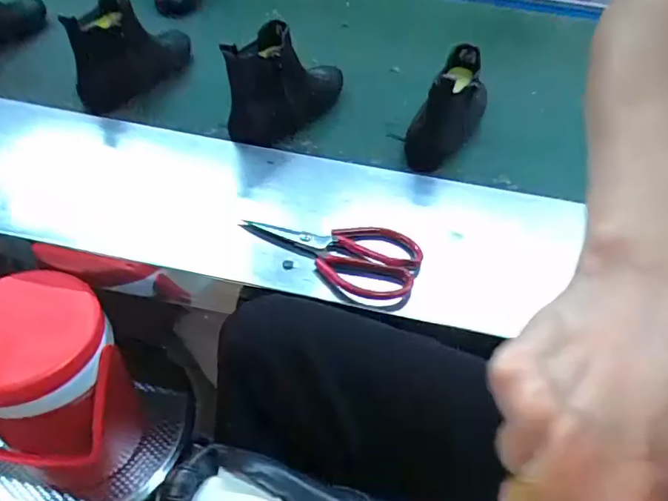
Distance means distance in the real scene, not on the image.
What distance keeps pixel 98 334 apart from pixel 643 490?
0.459m

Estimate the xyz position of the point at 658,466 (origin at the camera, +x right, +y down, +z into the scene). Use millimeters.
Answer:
(101, 67, 160)

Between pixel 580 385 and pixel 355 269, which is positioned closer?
pixel 580 385

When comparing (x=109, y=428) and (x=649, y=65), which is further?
(x=109, y=428)

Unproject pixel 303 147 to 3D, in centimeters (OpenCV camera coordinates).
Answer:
(-4.5, -14.9, 74.5)

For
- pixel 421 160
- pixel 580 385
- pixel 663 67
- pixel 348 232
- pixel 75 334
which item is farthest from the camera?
pixel 421 160

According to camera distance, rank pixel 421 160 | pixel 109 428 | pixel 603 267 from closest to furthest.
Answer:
pixel 603 267
pixel 109 428
pixel 421 160

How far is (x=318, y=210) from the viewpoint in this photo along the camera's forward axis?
667 mm

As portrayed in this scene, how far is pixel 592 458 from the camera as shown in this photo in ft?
0.547

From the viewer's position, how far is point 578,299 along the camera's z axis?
7.83 inches

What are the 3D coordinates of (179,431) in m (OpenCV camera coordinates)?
(-0.208, 0.244, 0.690)

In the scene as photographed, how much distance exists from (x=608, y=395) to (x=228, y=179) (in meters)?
0.554

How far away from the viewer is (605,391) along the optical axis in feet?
0.574

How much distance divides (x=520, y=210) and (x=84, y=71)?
2.031 ft

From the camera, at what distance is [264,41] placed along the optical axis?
67.5 centimetres

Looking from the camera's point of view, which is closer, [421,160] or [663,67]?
[663,67]

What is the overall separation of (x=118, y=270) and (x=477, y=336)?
0.373 metres

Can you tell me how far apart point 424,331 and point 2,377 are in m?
0.381

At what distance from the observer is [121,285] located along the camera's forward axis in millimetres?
549

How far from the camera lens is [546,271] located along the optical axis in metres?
0.688

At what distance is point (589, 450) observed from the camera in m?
0.168

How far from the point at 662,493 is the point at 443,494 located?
14.11 inches

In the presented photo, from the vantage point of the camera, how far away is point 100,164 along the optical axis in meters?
0.673
